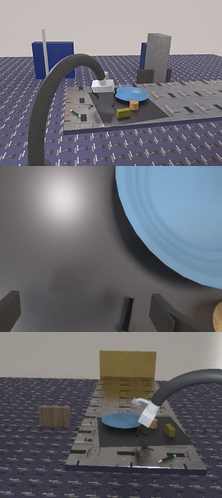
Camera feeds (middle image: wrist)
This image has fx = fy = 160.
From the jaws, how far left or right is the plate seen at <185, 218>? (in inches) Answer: right 5
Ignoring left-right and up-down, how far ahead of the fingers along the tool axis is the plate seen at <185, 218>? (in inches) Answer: 3
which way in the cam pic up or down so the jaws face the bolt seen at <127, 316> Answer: down
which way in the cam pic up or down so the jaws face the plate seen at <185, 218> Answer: up
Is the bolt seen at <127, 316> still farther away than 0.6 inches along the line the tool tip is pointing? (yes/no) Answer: yes
